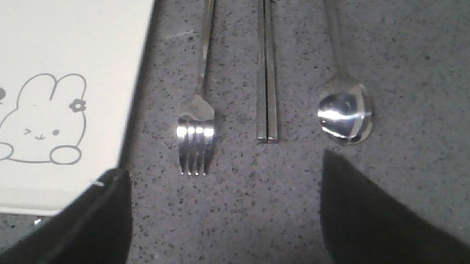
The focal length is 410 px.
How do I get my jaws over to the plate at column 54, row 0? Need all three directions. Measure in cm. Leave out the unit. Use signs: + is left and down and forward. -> [14.6, -1.3, 25.4]
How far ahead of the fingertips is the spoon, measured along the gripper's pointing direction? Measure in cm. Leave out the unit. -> 16.3
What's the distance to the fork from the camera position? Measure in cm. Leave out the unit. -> 27.5
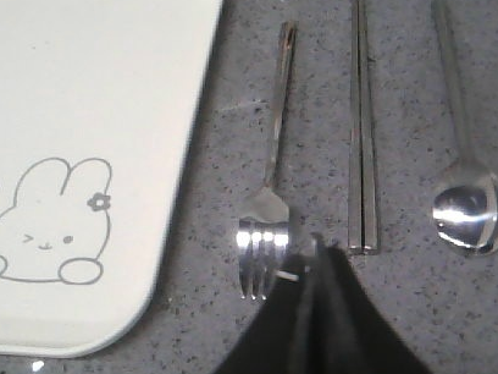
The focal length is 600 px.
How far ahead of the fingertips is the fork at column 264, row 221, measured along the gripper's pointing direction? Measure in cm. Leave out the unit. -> 16.4
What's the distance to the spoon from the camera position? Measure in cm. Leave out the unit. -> 30.0
